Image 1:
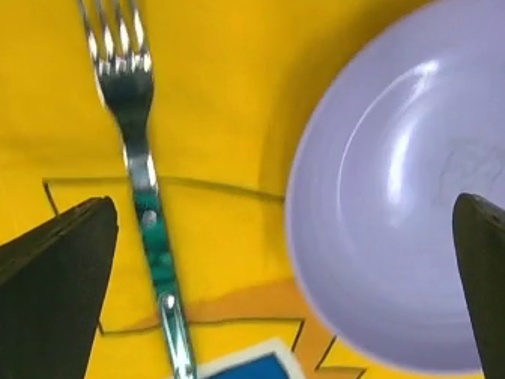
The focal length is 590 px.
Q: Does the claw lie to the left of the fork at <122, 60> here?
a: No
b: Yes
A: a
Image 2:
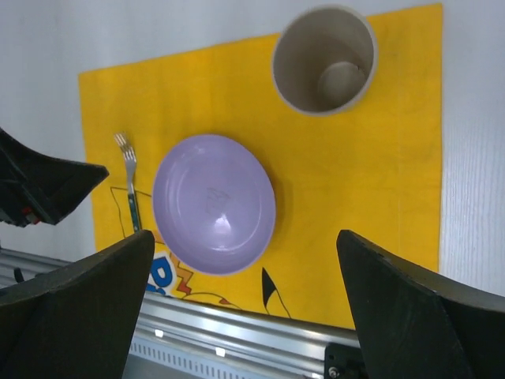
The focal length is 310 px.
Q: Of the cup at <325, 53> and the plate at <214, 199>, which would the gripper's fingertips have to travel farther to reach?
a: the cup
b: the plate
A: b
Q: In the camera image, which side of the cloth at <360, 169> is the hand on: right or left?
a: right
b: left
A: b
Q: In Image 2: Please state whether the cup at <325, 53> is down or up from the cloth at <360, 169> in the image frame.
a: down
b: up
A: b
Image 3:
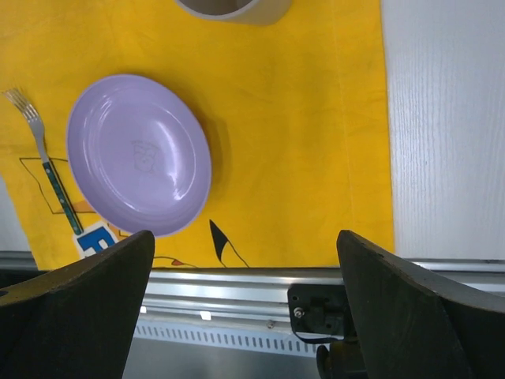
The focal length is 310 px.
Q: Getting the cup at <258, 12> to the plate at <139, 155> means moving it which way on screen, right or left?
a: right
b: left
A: b
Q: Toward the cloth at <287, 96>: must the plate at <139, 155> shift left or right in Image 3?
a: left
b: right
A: b
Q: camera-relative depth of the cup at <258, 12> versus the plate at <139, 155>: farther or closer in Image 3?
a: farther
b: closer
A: b
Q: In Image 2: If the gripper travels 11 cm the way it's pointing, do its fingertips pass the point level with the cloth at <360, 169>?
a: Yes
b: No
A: b
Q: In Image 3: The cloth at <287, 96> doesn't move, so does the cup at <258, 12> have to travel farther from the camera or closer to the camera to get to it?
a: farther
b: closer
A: a
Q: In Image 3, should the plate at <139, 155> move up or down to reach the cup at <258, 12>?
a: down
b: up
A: b
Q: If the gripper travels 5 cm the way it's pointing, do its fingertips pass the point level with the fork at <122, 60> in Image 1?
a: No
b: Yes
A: a
